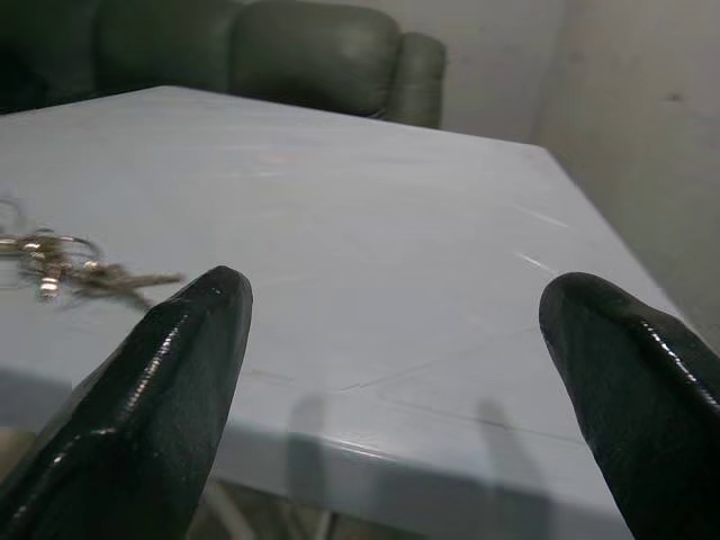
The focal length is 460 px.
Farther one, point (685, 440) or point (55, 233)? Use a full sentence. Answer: Seen from the camera, of point (685, 440) and point (55, 233) the further one is point (55, 233).
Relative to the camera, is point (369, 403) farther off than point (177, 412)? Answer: yes
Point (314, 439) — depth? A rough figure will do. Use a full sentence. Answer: From where the picture was taken, point (314, 439) is about 178 millimetres away.
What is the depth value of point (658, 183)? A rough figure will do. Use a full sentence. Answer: Point (658, 183) is at a depth of 824 millimetres.
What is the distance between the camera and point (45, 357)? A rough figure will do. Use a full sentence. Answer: The distance from the camera to point (45, 357) is 208 millimetres.
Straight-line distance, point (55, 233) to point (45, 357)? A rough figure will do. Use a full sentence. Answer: The distance of point (55, 233) from point (45, 357) is about 144 millimetres.
